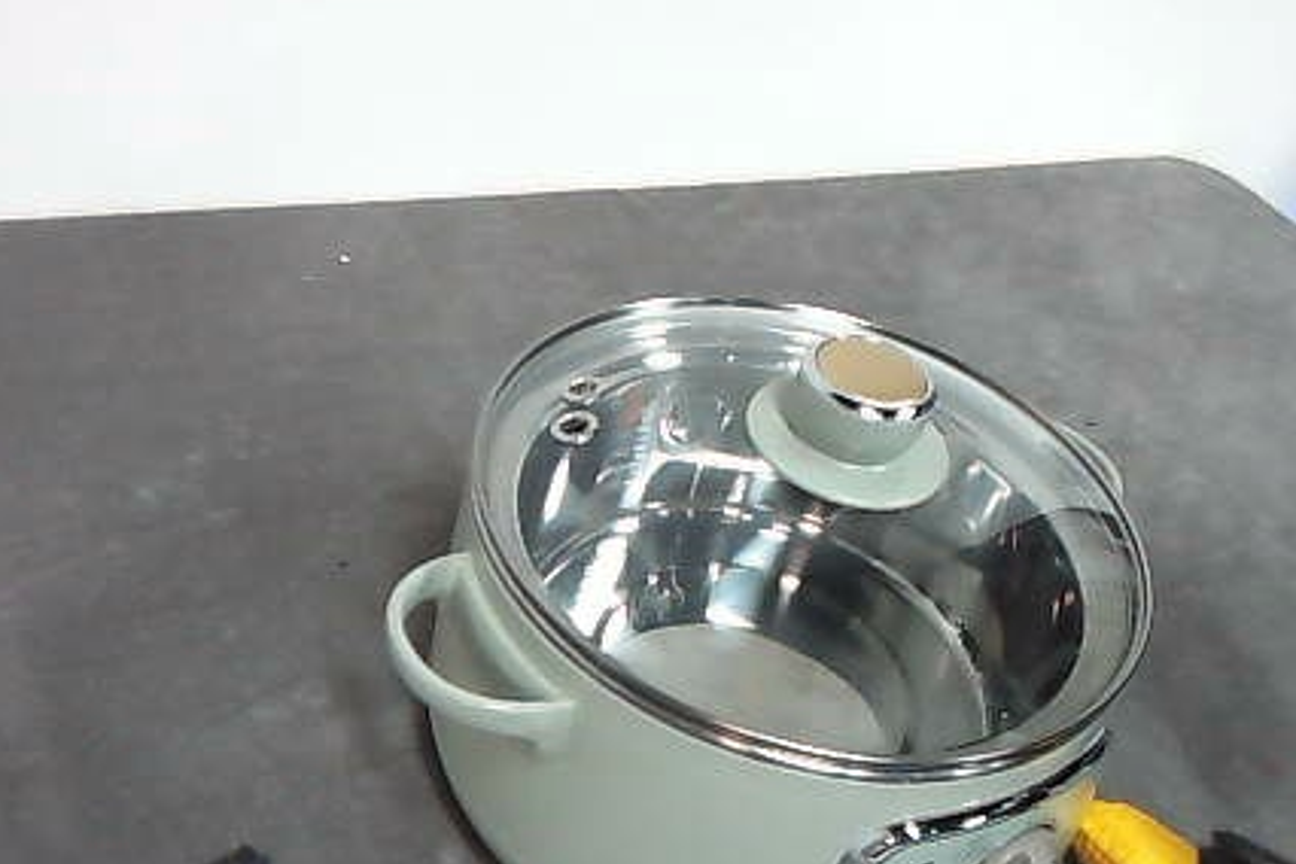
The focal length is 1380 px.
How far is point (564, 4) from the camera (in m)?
0.79
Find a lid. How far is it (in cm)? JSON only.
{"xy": [765, 512], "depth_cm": 55.7}
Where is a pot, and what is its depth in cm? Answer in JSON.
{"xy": [792, 603], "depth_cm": 58.7}
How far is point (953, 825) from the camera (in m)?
0.42
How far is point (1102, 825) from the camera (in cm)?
55.5
